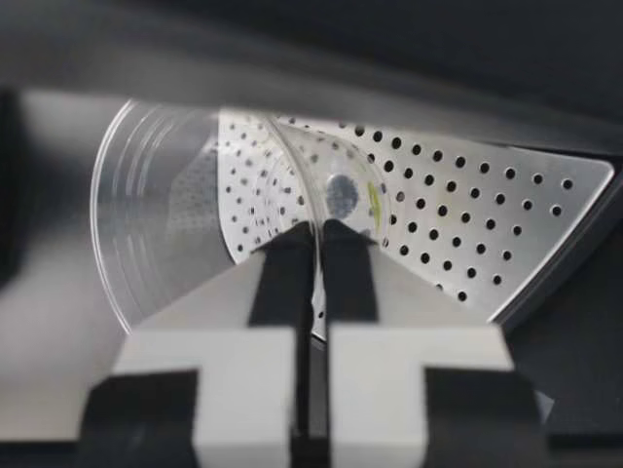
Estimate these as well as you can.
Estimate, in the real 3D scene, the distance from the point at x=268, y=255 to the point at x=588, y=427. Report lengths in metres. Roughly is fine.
That's roughly 0.16 m.
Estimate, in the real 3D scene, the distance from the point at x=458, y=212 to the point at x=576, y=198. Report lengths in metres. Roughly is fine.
That's roughly 0.04 m.
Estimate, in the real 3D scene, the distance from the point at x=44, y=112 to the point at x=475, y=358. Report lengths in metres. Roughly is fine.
That's roughly 0.49 m.
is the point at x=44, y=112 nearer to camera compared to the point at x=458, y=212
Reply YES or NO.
NO
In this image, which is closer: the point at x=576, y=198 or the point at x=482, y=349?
the point at x=482, y=349
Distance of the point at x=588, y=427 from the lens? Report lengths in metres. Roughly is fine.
It's about 0.21 m away.
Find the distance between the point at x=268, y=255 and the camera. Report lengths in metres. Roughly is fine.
The camera is 0.10 m from the point at x=268, y=255.
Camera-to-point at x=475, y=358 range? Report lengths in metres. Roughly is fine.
That's 0.07 m.
